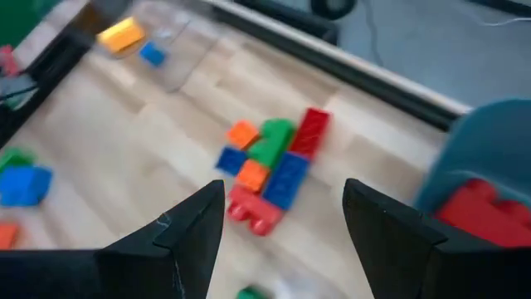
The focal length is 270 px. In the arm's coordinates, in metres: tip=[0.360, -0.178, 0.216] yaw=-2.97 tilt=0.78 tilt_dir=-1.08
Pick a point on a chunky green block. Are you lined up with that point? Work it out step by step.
Chunky green block: pixel (277, 129)
Spot straight below the gripper: (330, 231)
Gap right in the image: about -0.051 m
Gap up in the image: about 0.118 m
Image right, in the arm's axes = (cos(yaw), sin(yaw)) = (cos(-2.97), sin(-2.97)) = (-0.985, -0.171)
Image up, in the arm's axes = (-sin(yaw), cos(yaw)) = (0.171, -0.985)
Move = gap right * image right + gap up * image up = -0.051 * (-0.985, -0.171) + 0.118 * (0.171, -0.985) = (0.070, -0.108) m
New position = tip + move = (0.360, -0.178) + (0.070, -0.108) = (0.430, -0.286) m
Distance to move = sqrt(0.070^2 + (-0.108)^2) = 0.129 m
Lined up (within 0.02 m)? 0.129 >= 0.02, so no
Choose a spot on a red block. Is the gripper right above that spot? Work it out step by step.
Red block: pixel (310, 133)
Spot straight below the gripper: (330, 231)
Gap right in the image: about -0.013 m
Gap up in the image: about 0.114 m
Image right, in the arm's axes = (cos(yaw), sin(yaw)) = (cos(-2.97), sin(-2.97)) = (-0.985, -0.171)
Image up, in the arm's axes = (-sin(yaw), cos(yaw)) = (0.171, -0.985)
Move = gap right * image right + gap up * image up = -0.013 * (-0.985, -0.171) + 0.114 * (0.171, -0.985) = (0.032, -0.110) m
New position = tip + move = (0.360, -0.178) + (0.032, -0.110) = (0.392, -0.288) m
Distance to move = sqrt(0.032^2 + (-0.110)^2) = 0.115 m
Lined up (within 0.02 m)? 0.115 >= 0.02, so no
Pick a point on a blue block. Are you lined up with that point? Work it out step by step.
Blue block: pixel (288, 175)
Spot straight below the gripper: (330, 231)
Gap right in the image: about -0.042 m
Gap up in the image: about 0.063 m
Image right, in the arm's axes = (cos(yaw), sin(yaw)) = (cos(-2.97), sin(-2.97)) = (-0.985, -0.171)
Image up, in the arm's axes = (-sin(yaw), cos(yaw)) = (0.171, -0.985)
Move = gap right * image right + gap up * image up = -0.042 * (-0.985, -0.171) + 0.063 * (0.171, -0.985) = (0.052, -0.055) m
New position = tip + move = (0.360, -0.178) + (0.052, -0.055) = (0.412, -0.233) m
Distance to move = sqrt(0.052^2 + (-0.055)^2) = 0.076 m
Lined up (within 0.02 m)? 0.076 >= 0.02, so no
